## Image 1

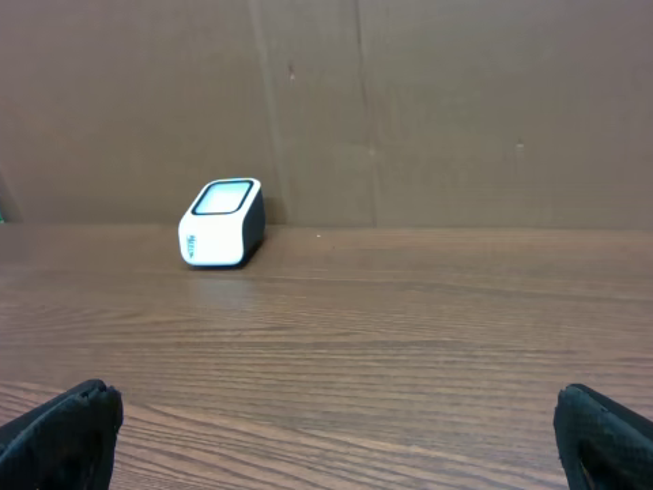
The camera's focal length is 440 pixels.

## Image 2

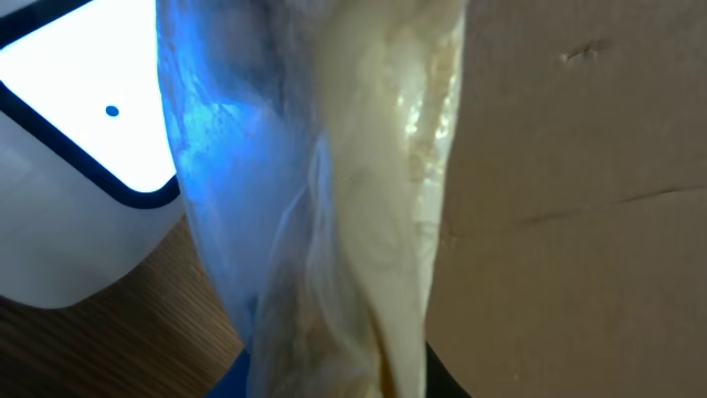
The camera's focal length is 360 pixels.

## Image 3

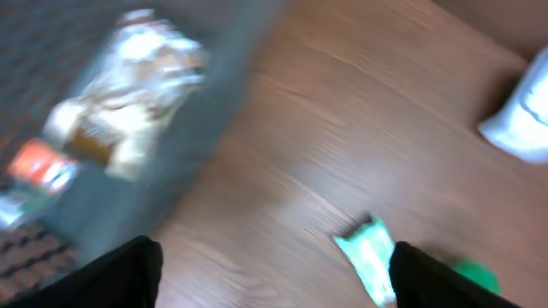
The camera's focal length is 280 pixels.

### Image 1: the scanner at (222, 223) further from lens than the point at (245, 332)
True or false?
True.

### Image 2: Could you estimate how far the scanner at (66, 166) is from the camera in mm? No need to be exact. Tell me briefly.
112 mm from the camera.

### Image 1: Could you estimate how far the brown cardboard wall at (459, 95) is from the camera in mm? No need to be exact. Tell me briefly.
Depth: 539 mm.

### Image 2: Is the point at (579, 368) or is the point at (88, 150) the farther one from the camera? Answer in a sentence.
The point at (579, 368) is deeper.

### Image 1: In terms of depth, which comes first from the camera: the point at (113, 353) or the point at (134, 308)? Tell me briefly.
Closer: the point at (113, 353)

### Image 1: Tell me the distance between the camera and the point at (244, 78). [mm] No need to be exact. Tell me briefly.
Somewhere near 627 mm.

